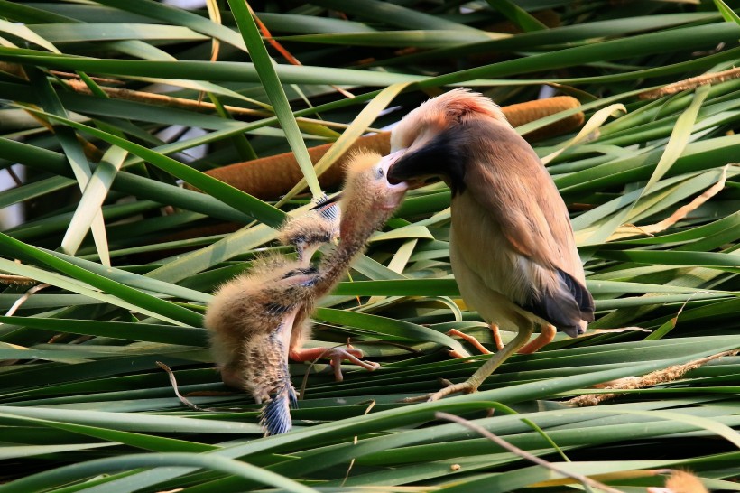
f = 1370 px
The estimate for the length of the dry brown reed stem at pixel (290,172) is 228 mm.
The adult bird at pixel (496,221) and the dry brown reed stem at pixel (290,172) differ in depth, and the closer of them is the adult bird.
